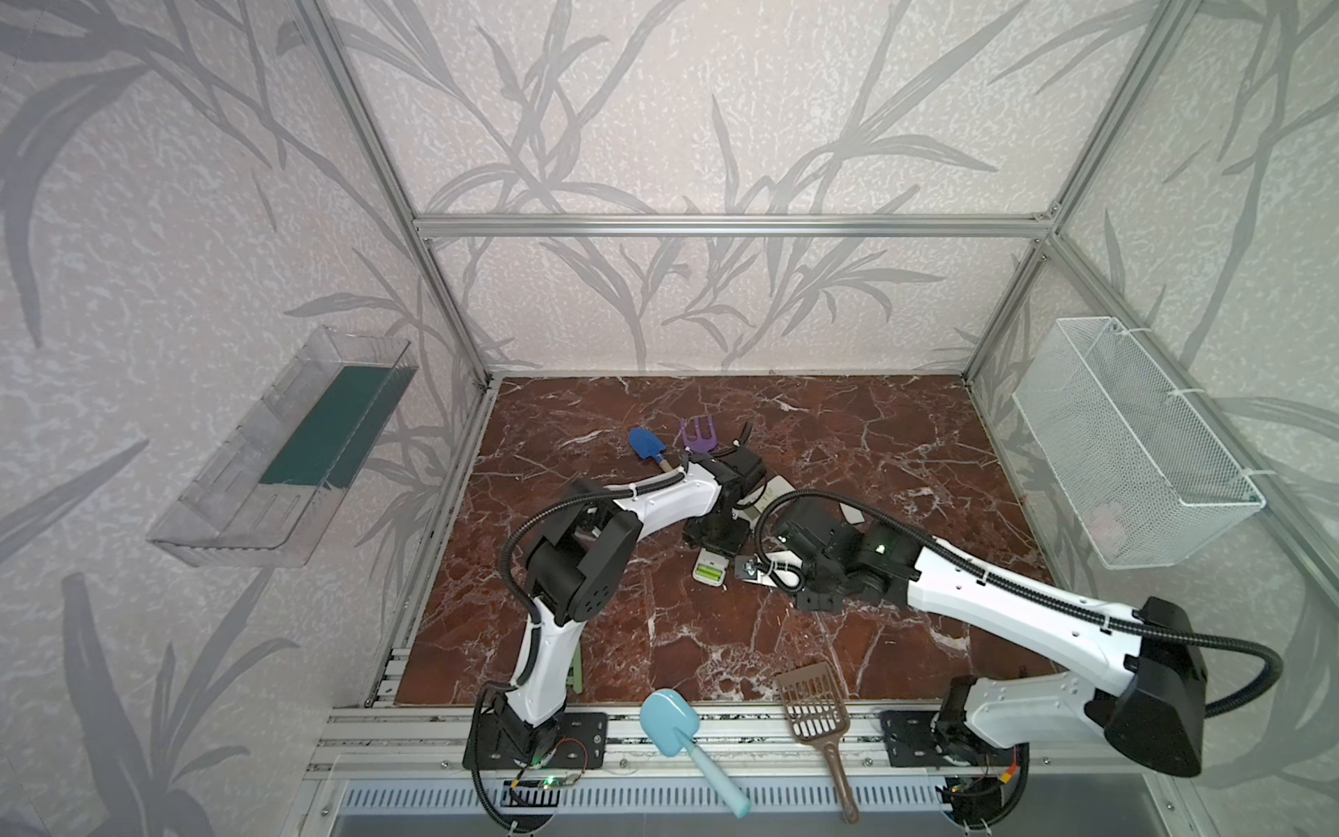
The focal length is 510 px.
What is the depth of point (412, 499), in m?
1.013
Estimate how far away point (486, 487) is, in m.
1.051
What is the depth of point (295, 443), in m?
0.703
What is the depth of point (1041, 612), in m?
0.455
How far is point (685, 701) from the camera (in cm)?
78.5
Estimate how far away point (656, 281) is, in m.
1.100
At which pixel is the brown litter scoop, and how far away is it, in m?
(814, 702), 0.793 m
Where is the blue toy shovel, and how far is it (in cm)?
(646, 445), 111.1 cm
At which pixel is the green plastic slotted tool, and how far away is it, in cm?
(577, 681), 81.0 cm
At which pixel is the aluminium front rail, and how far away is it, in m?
(390, 741), 0.773 m
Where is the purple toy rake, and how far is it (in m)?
(699, 443), 1.118 m
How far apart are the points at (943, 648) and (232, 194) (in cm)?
119.1
